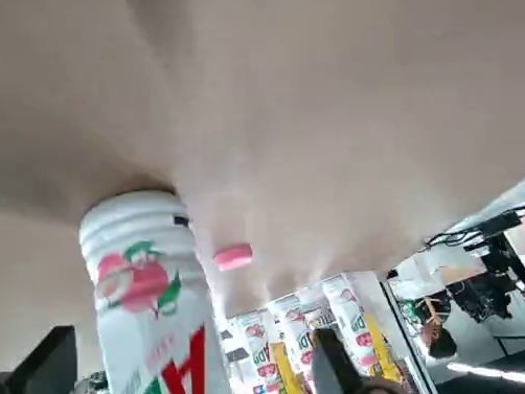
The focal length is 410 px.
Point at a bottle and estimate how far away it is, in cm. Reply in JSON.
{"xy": [155, 333], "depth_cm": 19.4}
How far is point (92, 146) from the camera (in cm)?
17.3
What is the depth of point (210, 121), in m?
0.182
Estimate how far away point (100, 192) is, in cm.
21.2
